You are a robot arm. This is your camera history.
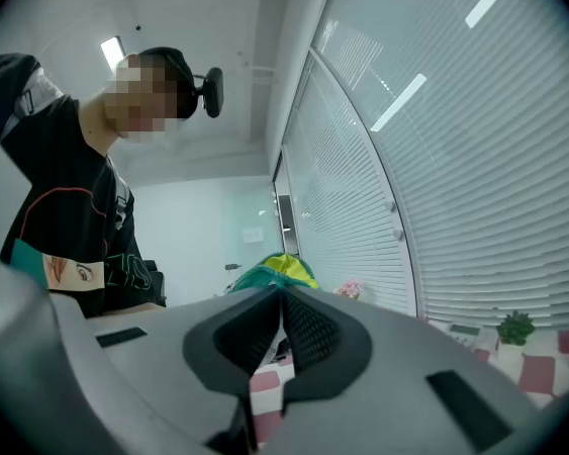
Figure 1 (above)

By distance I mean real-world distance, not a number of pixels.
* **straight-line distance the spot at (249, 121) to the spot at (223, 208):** 1.57 m
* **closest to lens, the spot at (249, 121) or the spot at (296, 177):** the spot at (296, 177)
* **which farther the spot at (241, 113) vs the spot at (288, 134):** the spot at (241, 113)
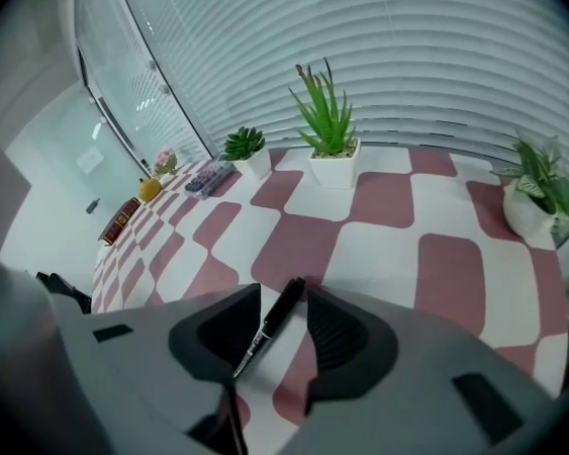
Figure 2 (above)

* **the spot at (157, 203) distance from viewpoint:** 0.41 m
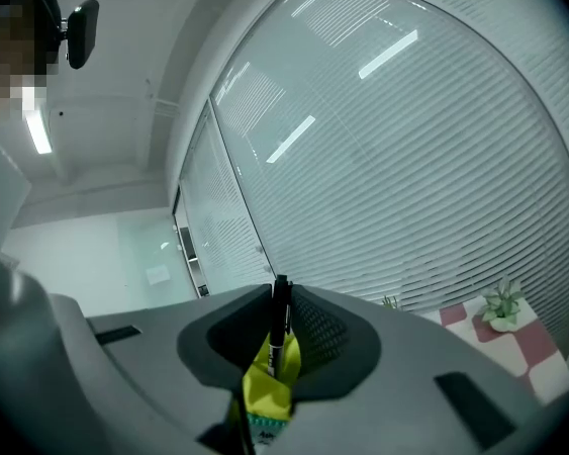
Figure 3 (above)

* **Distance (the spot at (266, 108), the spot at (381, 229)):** 0.65 m
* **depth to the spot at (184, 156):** 1.29 m
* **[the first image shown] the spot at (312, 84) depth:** 0.82 m
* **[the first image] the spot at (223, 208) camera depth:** 2.34 m
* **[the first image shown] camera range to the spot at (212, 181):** 2.40 m
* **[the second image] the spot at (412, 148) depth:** 0.19 m
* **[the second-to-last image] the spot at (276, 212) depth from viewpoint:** 0.18 m
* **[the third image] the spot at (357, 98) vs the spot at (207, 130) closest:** the spot at (357, 98)
